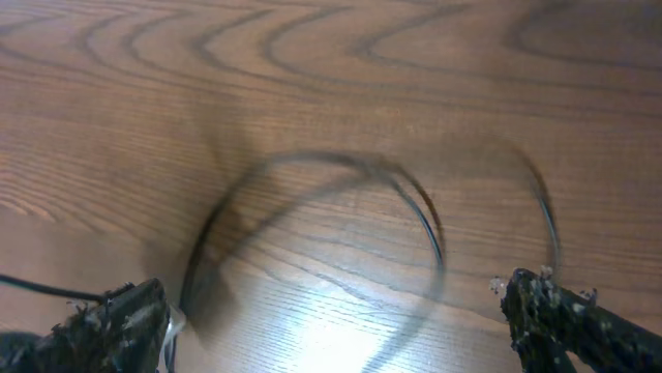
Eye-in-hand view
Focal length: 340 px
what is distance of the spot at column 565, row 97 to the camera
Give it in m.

~0.275 m

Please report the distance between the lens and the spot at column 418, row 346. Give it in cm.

~30.8 cm

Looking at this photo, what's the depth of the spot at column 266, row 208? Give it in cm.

~36.1 cm

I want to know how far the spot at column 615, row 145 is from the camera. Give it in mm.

~263 mm

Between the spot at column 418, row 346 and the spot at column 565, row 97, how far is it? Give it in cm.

~25.0 cm

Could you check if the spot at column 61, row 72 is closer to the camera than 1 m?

Yep

